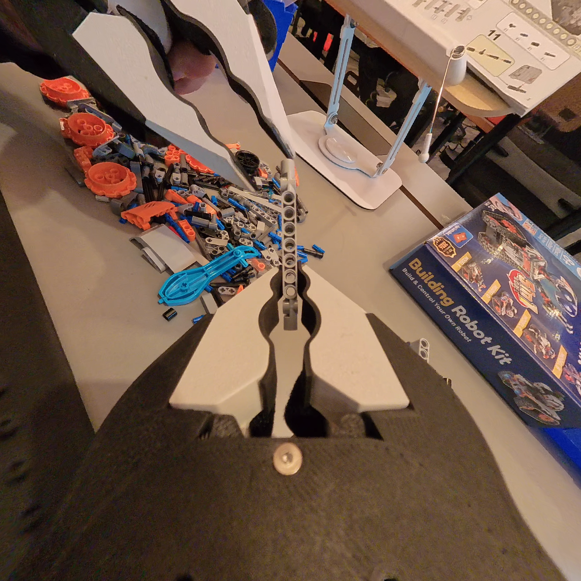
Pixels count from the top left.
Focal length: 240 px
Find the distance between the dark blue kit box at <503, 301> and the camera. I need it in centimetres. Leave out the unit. 26.1
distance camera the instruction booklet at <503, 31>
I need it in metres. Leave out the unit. 0.231
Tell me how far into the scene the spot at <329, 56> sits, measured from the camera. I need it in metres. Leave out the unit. 2.004
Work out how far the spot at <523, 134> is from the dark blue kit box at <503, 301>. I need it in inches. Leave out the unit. 45.8
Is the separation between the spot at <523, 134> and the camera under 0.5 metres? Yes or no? no
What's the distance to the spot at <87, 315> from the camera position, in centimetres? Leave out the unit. 17.5
